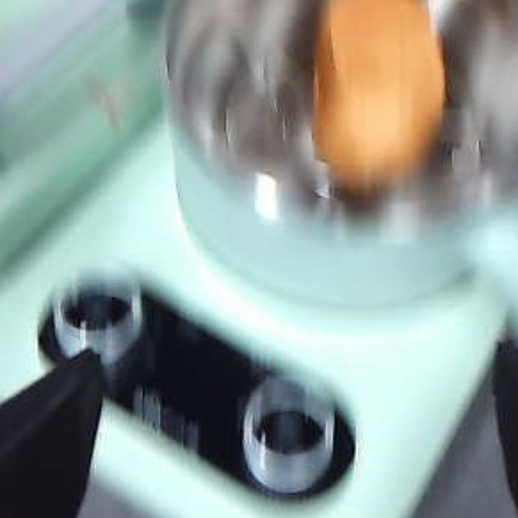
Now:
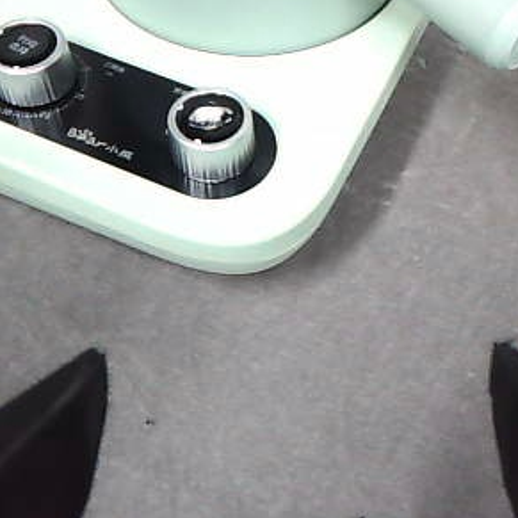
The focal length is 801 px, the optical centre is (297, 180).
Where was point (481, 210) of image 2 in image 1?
out of view
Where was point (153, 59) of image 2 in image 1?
[230, 315]
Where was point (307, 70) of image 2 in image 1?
[393, 349]
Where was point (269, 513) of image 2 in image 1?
out of view
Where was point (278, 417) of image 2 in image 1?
out of view
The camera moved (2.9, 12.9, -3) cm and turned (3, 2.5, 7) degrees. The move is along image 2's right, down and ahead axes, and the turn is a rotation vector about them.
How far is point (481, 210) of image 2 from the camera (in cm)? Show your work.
In image 1: out of view, so can't triangulate
Depth by eye ~ 37.6 cm
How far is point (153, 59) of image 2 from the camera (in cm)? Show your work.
In image 1: (230, 315)
Lens distortion: small
Without the rotation = (230, 315) rotated by (-3, -2.5, -7) degrees = (214, 369)
Shift in y = 369 - 59 = 310 px
Pixels from centre = 369 - 180 = 189 px
Depth = (focal length * move down - pixels from centre * move ahead) / shift = (801 * 12.9 - 189 * (-3)) / 310 = (10332.9 - (-567)) / 310 = 10899.9 / 310 = 35.2 cm
